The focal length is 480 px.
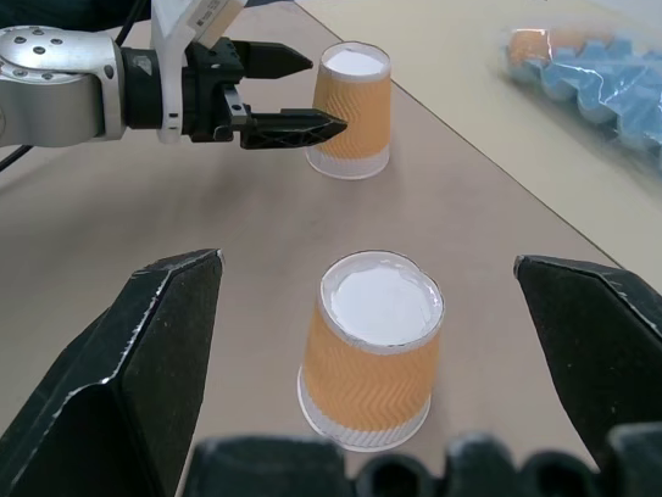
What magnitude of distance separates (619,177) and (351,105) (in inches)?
9.61

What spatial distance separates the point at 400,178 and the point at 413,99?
132mm

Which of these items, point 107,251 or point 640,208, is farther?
point 640,208

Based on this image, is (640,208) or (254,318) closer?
(254,318)

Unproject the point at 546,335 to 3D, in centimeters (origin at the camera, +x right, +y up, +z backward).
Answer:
(4.1, -1.6, -9.0)

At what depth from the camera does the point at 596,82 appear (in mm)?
438

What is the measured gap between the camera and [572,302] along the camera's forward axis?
8.1 cm

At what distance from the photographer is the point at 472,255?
339 mm

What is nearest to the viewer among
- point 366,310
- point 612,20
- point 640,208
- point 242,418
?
point 366,310

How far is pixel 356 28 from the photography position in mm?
590

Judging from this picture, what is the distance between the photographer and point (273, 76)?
38.6 centimetres

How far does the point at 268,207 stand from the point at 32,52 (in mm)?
170

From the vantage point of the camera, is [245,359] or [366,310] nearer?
[366,310]

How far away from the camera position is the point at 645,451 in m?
0.049

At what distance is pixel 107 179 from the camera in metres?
0.363

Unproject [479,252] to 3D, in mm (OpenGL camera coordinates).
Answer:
(106, -3, -341)

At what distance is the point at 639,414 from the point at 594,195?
1.237 feet

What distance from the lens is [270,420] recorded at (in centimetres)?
24.8

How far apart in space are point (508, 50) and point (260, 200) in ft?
1.067

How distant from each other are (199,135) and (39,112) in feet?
0.289

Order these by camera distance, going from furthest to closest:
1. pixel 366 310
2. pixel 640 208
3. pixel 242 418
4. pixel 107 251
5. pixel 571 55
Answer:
pixel 571 55
pixel 640 208
pixel 107 251
pixel 242 418
pixel 366 310

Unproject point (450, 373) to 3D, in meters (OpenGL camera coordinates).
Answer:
(0.067, -0.070, -0.272)

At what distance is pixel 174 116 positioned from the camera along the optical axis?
286mm
